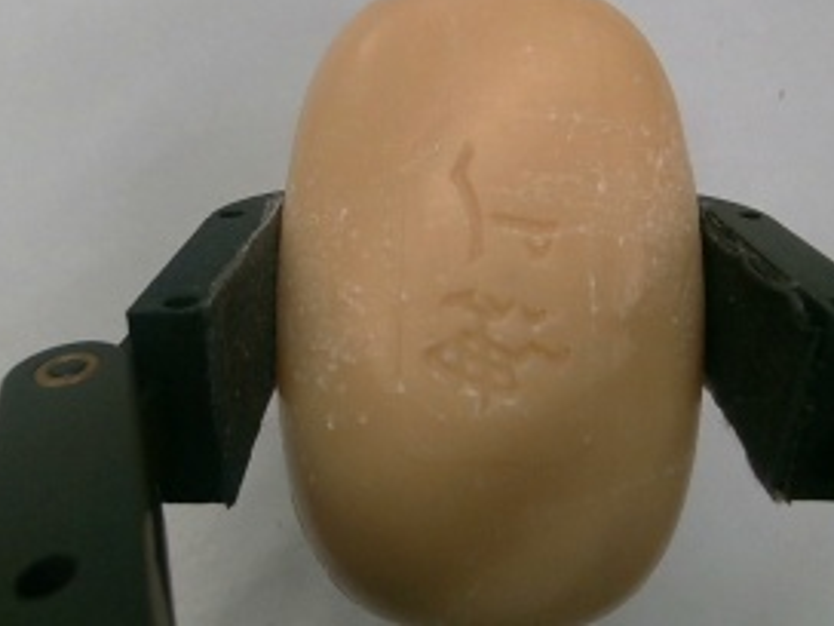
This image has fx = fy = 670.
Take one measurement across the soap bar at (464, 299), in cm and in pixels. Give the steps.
True span ≈ 5.3 cm
Edge pixels: (280, 299), (700, 299)
Span in pixels = 700 − 280 = 420 px
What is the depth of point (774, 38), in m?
0.169
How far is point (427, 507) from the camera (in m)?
0.074
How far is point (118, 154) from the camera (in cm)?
16.0
